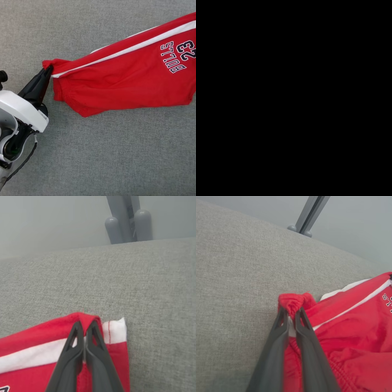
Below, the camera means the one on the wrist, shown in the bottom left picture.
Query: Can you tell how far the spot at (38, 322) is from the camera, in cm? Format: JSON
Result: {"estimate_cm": 15.8}
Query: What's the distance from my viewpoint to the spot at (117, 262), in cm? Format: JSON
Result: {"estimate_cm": 17.7}
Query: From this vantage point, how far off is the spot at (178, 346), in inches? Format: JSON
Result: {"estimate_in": 4.1}
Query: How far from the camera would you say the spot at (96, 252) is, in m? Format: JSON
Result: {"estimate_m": 0.204}
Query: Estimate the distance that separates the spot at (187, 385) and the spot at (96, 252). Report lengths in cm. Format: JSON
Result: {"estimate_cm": 16.3}
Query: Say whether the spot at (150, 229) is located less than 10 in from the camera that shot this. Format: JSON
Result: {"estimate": false}
